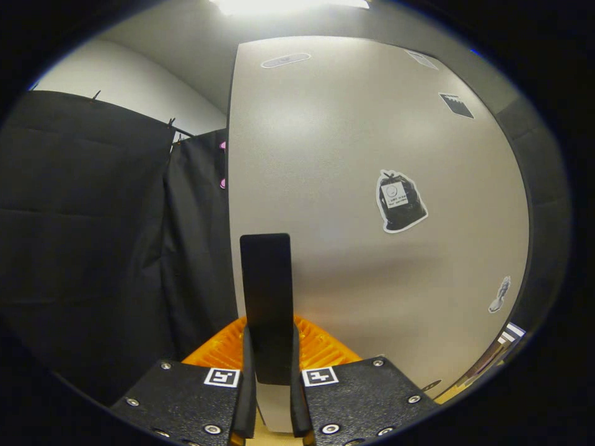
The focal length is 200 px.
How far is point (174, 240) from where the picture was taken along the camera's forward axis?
3.161ft

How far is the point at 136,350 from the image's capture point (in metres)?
0.537

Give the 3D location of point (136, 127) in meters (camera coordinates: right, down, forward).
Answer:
(-0.954, -0.701, 0.806)

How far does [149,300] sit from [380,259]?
1.070 metres

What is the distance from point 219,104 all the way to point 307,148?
2745mm

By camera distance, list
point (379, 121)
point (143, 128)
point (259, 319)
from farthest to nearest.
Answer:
point (143, 128) → point (379, 121) → point (259, 319)

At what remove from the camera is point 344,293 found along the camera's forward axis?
0.525 feet

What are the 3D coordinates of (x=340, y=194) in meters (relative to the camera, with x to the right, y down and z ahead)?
(0.037, -0.028, 0.168)

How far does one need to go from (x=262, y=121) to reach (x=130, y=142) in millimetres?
1163

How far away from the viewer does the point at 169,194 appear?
1.032 metres

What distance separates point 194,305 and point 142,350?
0.433m

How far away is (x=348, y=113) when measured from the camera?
0.172 metres

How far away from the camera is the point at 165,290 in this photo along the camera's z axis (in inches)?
33.47

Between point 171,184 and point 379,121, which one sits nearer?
point 379,121

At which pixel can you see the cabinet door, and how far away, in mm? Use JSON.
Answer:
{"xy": [369, 186], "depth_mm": 164}

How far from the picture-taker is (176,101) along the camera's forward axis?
54.81 inches

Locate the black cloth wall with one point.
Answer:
(77, 248)

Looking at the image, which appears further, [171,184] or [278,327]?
[171,184]

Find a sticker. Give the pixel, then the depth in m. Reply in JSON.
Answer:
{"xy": [400, 201], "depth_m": 0.159}

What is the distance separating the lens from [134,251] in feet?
2.449
